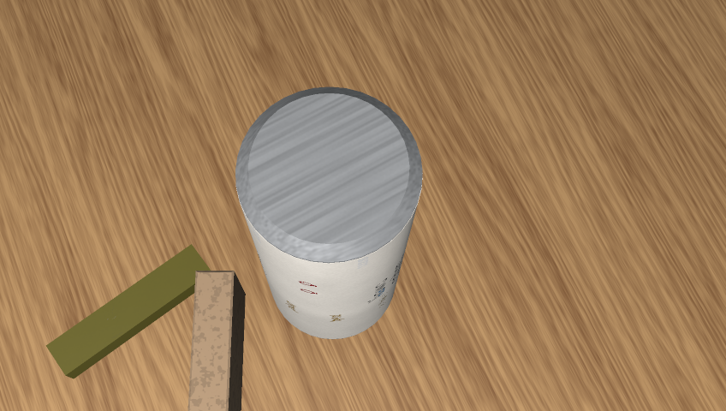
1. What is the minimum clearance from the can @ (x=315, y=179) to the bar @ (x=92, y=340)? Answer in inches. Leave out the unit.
0.9
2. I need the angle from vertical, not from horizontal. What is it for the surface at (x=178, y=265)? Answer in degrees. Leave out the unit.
90
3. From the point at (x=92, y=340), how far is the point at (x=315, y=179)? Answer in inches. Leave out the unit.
6.1
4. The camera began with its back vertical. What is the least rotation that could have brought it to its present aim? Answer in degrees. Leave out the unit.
72
